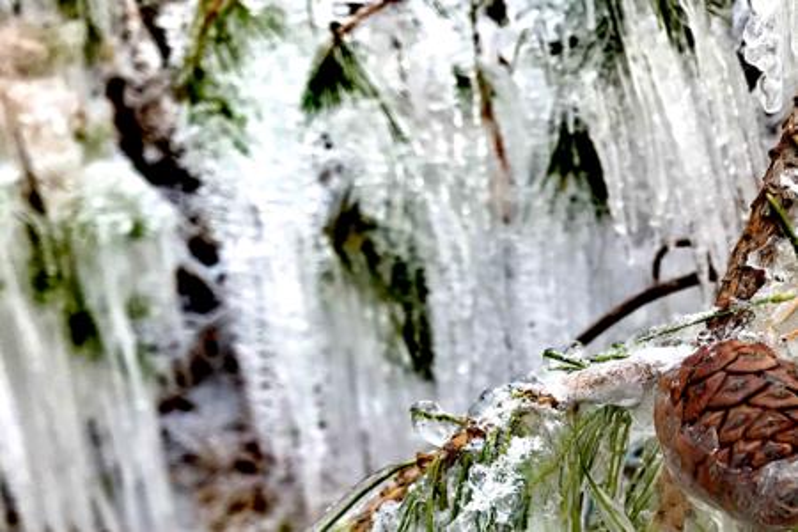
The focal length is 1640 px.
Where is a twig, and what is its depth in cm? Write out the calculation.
Pixel: (637, 304)
Edge pixels: (577, 337), (697, 273)
Span in pixels = sqrt((697 - 577)^2 + (337 - 273)^2) = 136 px
True span: about 5.5 cm
Distance = focal length * true span / span in pixels = 1640 * 5.5 / 136 = 66.3 cm
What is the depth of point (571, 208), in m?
0.72
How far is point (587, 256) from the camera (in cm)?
76.8
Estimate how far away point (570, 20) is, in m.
0.62
